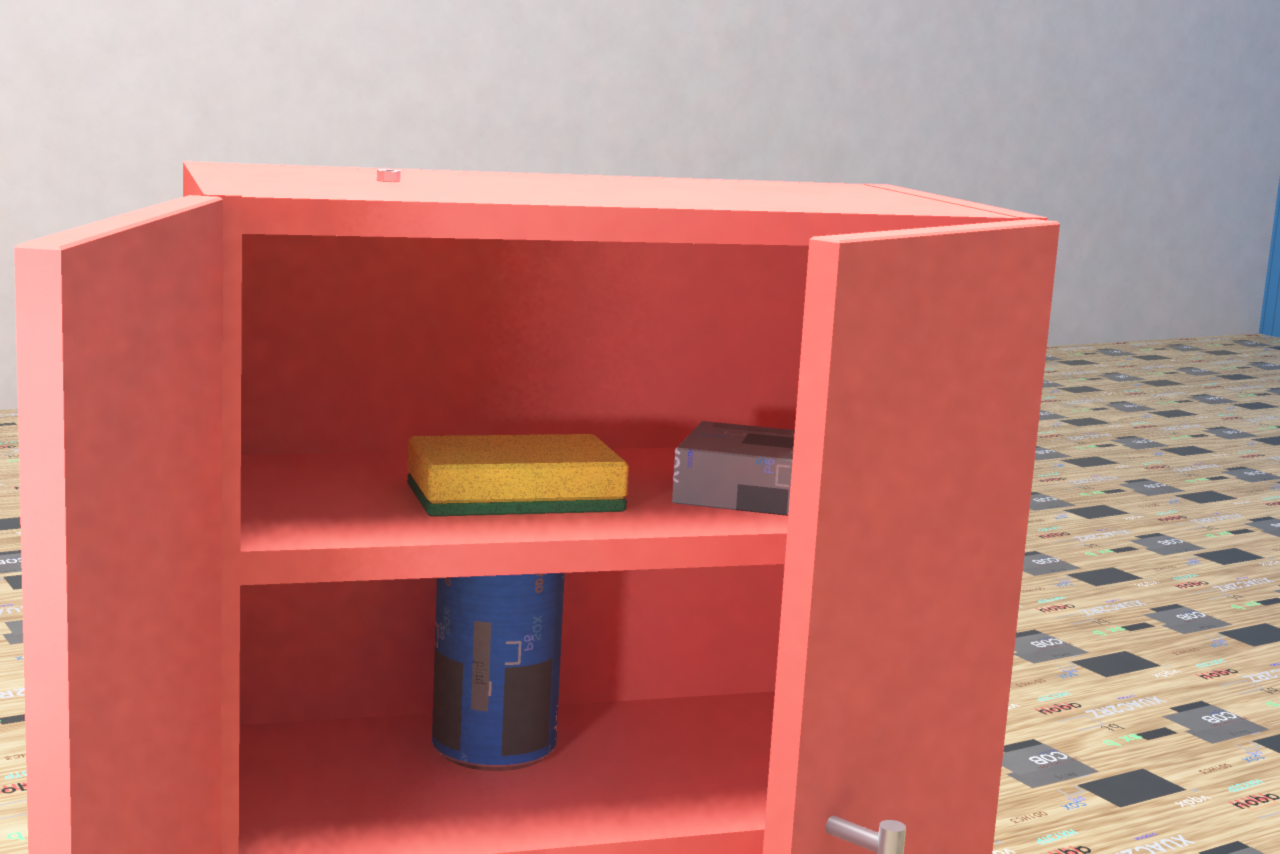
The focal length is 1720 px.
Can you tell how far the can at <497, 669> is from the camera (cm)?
86.9 centimeters
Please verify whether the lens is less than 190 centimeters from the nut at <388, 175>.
yes
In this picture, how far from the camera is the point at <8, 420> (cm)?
295.4 centimeters
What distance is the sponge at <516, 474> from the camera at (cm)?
80.4 centimeters
